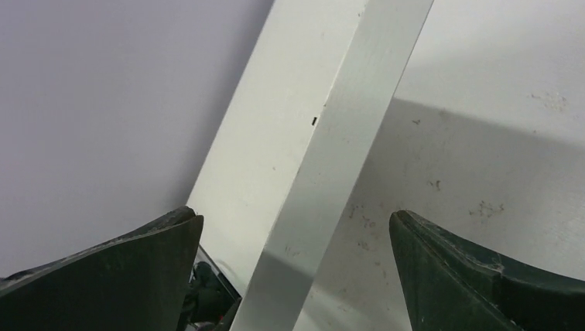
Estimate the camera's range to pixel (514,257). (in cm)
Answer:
It's 36 centimetres away.
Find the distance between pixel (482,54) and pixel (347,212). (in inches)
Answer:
Somewhere around 11 inches.
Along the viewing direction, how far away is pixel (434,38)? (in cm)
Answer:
About 48 centimetres.
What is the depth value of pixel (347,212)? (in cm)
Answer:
Roughly 52 centimetres.
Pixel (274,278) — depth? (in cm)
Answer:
Its depth is about 14 centimetres.
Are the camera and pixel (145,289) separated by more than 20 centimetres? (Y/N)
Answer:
N.
